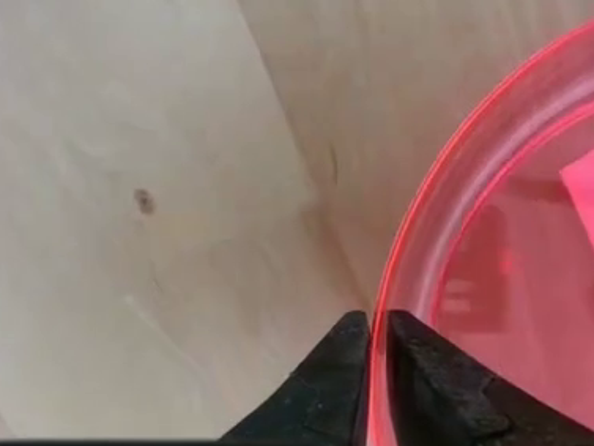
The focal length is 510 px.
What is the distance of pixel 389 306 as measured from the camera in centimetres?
12.2

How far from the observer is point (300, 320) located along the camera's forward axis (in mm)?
121

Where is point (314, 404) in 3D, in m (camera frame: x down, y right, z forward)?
(0.023, 0.002, 0.064)

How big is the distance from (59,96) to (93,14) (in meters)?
0.019

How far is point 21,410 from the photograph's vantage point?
127 mm

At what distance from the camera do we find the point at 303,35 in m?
0.112

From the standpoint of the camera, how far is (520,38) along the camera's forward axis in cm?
11.0

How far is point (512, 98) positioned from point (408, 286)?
0.161ft

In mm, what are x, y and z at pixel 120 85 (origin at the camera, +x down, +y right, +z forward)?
(-29, -38, 114)

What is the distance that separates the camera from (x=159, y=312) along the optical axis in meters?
0.122

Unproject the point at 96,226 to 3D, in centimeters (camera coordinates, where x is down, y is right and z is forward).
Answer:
(0.1, -4.5, 11.9)

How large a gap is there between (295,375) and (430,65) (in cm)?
7.5

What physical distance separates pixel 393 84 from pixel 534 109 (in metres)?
0.033

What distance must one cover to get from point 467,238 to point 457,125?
2.7 centimetres

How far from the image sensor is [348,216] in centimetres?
11.7

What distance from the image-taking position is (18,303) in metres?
0.122

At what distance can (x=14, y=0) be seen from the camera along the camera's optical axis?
112 millimetres

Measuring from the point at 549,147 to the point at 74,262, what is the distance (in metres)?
0.113
